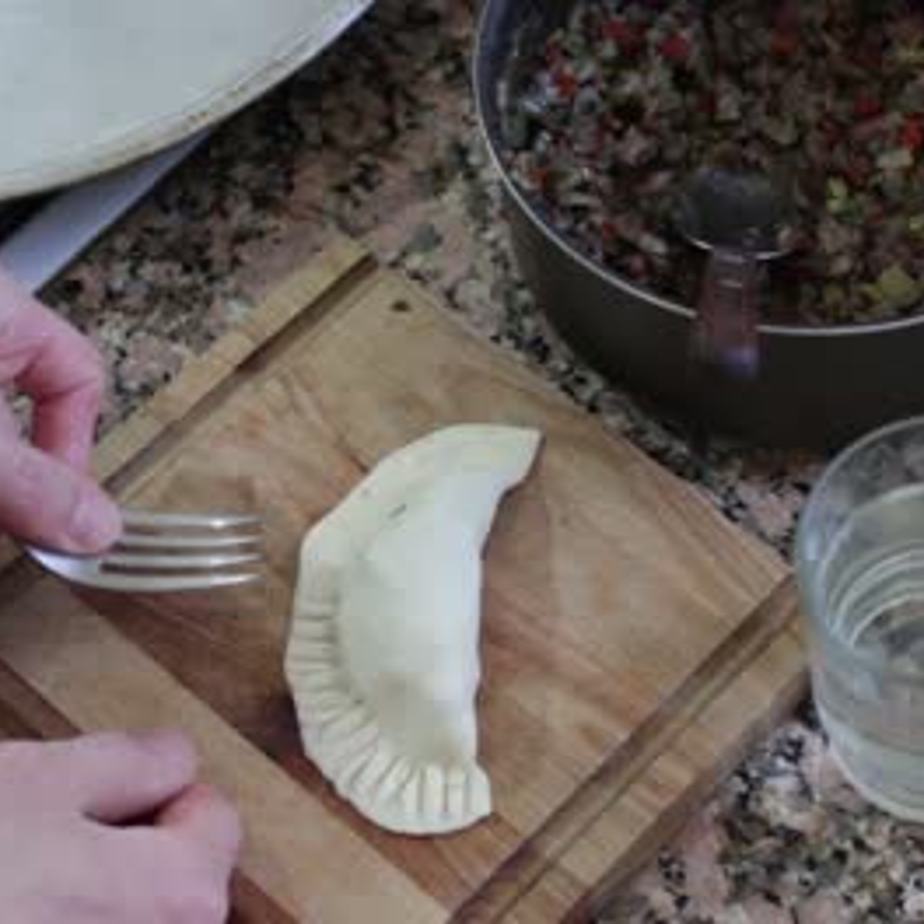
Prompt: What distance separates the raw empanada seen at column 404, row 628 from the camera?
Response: 88.2 cm

